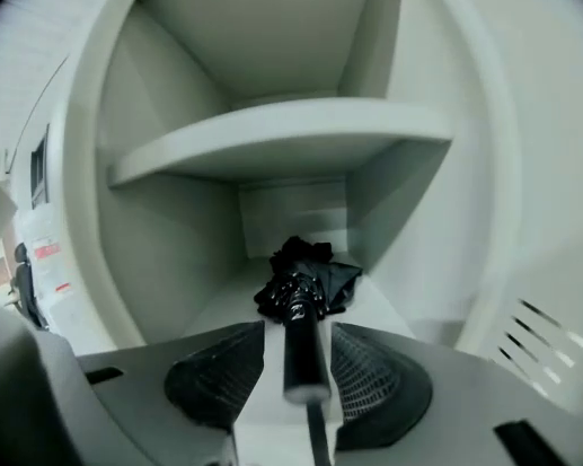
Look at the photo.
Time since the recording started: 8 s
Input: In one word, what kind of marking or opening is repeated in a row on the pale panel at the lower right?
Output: Slots
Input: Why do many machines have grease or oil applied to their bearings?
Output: Grease or oil reduces friction and wear between the moving parts.
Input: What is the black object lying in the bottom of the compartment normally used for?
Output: It looks like a folded umbrella, which is normally used to keep rain off a person.
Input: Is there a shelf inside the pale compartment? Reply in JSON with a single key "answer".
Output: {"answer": "yes"}
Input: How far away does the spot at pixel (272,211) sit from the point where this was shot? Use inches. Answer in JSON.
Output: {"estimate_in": 18.0}
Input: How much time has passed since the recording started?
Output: 8 seconds
